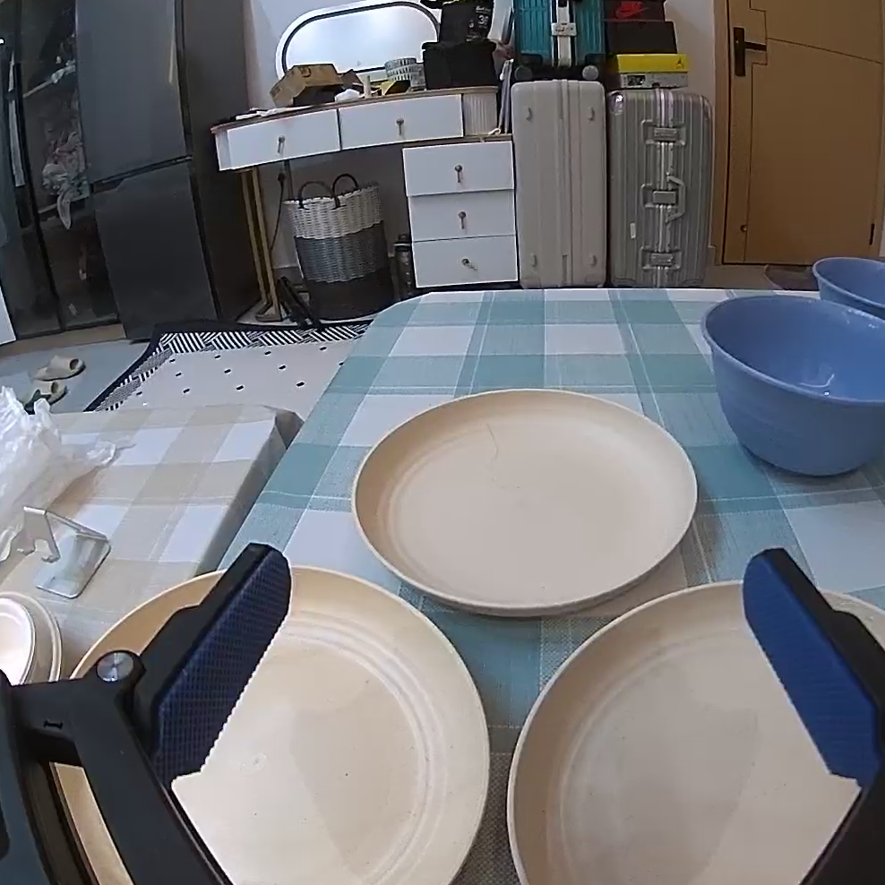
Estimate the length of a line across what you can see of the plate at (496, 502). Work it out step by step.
Physical span ≈ 22.9 cm
Opposite edges: (352, 503), (695, 503)
Span in pixels = 695 - 352 = 343 px
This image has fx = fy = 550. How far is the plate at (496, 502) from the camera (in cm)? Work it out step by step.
Depth = focal length * physical span / span in pixels = 550 * 22.9 / 343 = 36.7 cm
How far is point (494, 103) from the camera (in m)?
1.871
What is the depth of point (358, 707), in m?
0.241
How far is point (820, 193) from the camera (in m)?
2.541
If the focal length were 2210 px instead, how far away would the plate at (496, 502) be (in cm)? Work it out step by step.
Depth = focal length * physical span / span in pixels = 2210 * 22.9 / 343 = 147.5 cm
